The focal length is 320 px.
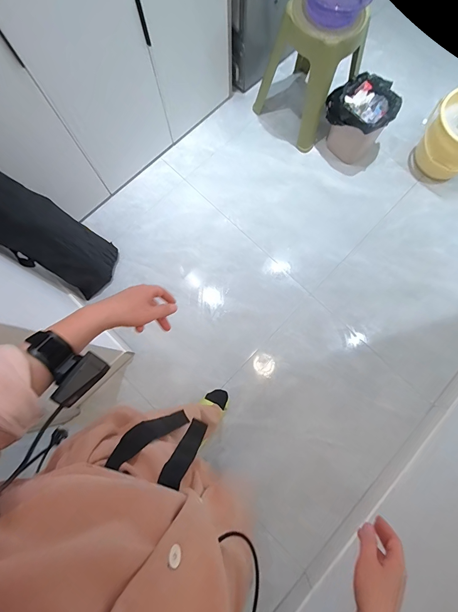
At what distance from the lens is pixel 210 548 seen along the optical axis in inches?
11.26

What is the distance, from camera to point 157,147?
1.649m

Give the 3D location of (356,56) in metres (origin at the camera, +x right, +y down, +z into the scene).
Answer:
(0.556, -1.084, 1.367)

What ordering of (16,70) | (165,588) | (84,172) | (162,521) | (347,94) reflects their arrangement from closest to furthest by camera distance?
(165,588)
(162,521)
(16,70)
(347,94)
(84,172)

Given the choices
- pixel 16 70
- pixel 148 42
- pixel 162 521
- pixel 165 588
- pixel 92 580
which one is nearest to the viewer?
pixel 92 580

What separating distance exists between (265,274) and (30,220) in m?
0.939

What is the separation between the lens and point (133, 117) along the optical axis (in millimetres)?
1473

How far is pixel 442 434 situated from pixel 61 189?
192.6cm

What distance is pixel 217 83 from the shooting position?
5.222 feet

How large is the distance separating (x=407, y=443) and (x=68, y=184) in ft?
6.218

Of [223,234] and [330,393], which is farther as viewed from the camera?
[223,234]

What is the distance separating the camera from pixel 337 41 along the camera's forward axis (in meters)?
1.243

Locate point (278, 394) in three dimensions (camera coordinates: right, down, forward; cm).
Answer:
(22.0, 38.4, 141.0)

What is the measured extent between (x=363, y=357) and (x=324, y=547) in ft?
2.468

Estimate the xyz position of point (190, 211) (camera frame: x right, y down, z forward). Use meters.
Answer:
(-0.183, -0.464, 1.584)

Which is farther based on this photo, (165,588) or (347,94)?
(347,94)

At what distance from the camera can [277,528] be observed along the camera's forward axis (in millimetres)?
1300

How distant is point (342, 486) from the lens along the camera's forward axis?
1.296 metres

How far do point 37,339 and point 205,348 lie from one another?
1.054 m

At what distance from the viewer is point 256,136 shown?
66.36 inches

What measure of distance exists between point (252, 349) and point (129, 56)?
4.113ft

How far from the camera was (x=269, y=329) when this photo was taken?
1.448 m

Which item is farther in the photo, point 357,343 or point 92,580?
point 357,343
